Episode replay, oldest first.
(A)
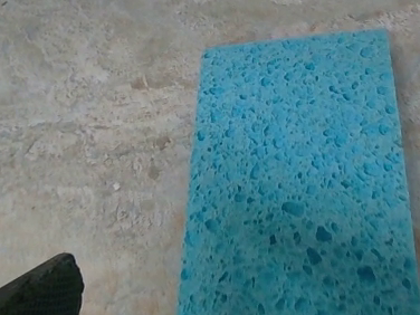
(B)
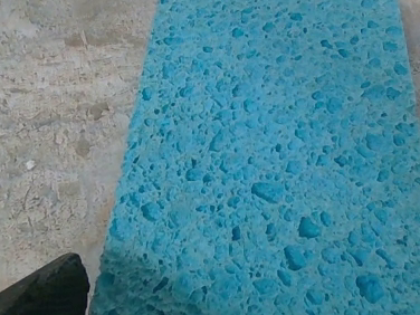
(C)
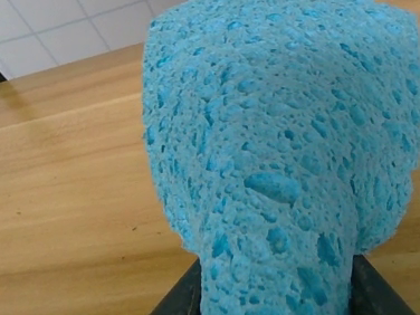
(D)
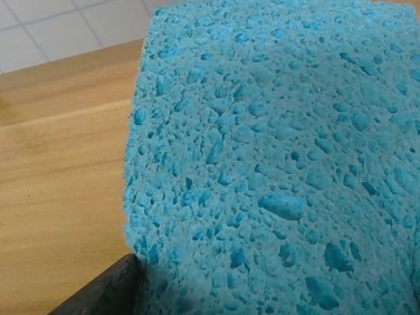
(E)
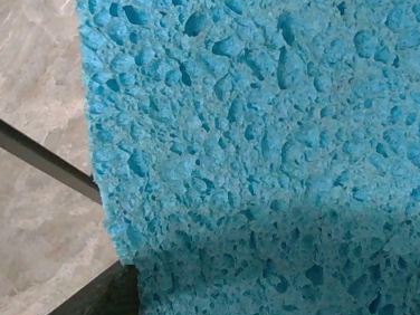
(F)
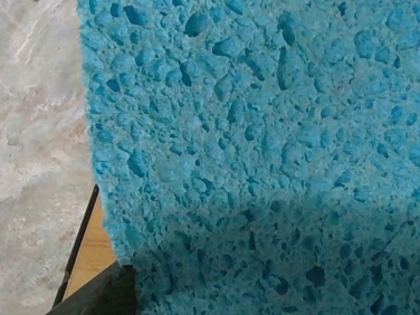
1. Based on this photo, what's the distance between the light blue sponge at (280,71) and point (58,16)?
48.5 cm
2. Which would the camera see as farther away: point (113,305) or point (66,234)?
Point (66,234)
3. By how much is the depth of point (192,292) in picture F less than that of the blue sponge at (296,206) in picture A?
5.1 cm
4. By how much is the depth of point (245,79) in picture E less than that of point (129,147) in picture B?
4.2 cm
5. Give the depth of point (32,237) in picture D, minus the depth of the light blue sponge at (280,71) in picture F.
8.8 cm
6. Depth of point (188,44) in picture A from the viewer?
20.4 cm
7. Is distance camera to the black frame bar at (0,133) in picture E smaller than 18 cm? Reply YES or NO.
YES
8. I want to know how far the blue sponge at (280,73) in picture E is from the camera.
7.3 cm
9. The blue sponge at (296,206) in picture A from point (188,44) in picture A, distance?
10.0 cm
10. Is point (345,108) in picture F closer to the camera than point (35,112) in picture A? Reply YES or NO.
YES
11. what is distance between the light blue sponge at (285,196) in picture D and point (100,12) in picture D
46.6 cm
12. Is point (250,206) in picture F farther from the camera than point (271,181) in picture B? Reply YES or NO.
NO
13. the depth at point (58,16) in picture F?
50.1 cm
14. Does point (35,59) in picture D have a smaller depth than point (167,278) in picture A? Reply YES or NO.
NO
